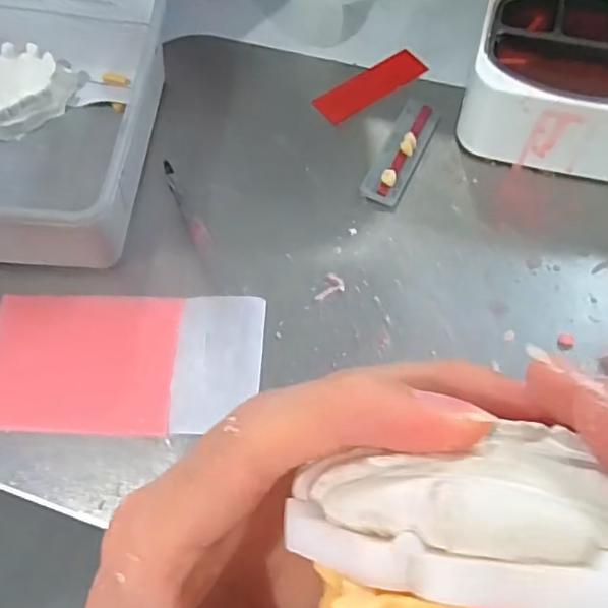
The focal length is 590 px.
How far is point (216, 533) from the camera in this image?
0.119 m

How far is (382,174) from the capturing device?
1.145 feet

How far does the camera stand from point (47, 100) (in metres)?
0.377

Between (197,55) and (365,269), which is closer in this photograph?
(365,269)

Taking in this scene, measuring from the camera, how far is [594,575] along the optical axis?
3.19 inches

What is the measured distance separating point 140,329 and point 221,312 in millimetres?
44

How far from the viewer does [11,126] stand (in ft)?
1.233

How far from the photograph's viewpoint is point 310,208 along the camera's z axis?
1.156 feet

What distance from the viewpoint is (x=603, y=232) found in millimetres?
337

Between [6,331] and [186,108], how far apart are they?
184 millimetres

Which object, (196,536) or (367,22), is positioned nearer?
(196,536)

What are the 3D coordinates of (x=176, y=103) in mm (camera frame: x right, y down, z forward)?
(-86, -135, 398)

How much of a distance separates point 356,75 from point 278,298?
7.13 inches

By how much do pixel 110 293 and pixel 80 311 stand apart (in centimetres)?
1.8

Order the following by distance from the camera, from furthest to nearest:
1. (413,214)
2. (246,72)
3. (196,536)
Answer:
1. (246,72)
2. (413,214)
3. (196,536)

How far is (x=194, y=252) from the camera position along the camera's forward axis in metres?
0.335

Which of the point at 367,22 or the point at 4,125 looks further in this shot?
the point at 367,22

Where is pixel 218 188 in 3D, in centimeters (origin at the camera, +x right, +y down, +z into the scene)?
(-5.2, -7.0, 36.0)

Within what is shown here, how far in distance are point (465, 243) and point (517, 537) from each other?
0.269 metres

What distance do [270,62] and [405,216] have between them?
16.3 cm

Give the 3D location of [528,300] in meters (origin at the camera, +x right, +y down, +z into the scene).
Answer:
(0.121, -0.002, 0.319)

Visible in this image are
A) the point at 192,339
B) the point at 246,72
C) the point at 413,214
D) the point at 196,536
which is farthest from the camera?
the point at 246,72

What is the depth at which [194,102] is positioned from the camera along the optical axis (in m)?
0.399
